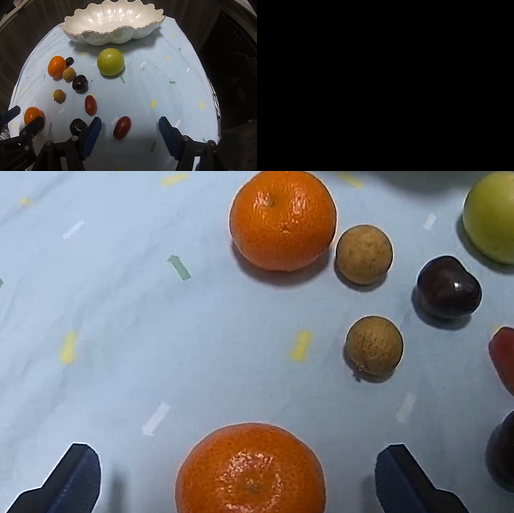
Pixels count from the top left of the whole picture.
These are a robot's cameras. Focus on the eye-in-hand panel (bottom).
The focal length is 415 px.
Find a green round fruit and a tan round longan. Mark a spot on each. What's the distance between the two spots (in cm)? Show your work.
Green round fruit: at (505, 218), depth: about 16.1 cm
Tan round longan: at (364, 254), depth: about 16.8 cm
Offset in the image plane: about 7.7 cm
Depth offset = 16.8 - 16.1 = 0.7 cm
Distance = sqrt(offset in the image plane^2 + depth offset^2) = sqrt(7.7^2 + 0.7^2) = 7.7 cm
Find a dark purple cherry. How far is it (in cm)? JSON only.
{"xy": [448, 288], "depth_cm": 15.8}
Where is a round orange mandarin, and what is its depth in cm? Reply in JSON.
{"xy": [251, 495], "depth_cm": 10.8}
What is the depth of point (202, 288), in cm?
18.1
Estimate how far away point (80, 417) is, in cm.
15.4
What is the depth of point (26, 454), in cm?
14.6
